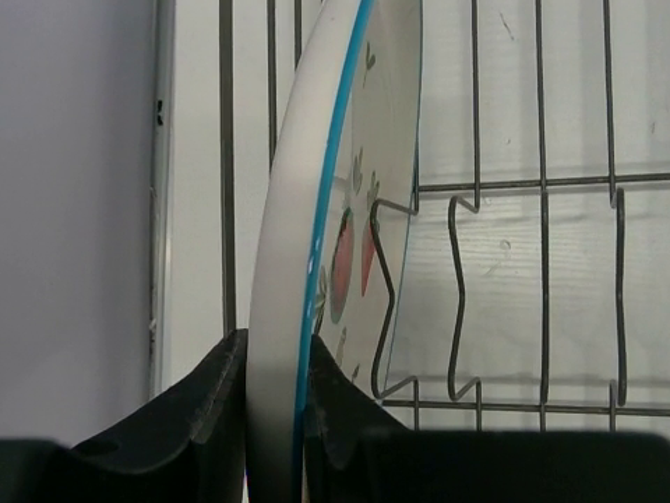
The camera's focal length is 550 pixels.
Check whether the spot at pixel (490, 340) lies at a greater depth than the spot at pixel (289, 372). (yes/no)
Yes
how far away is the spot at pixel (420, 248) from the camera in this shot
302 millimetres
Please give distance of the spot at pixel (166, 84) from the spot at pixel (289, 372).
289 millimetres
I want to know how far the spot at pixel (397, 344) is from the camera.
301 millimetres
What's the camera depth reading for the spot at pixel (166, 84)?
340 millimetres
the depth at the spot at pixel (465, 32)?
303 millimetres
Camera-to-spot at pixel (458, 261) range?
297 millimetres
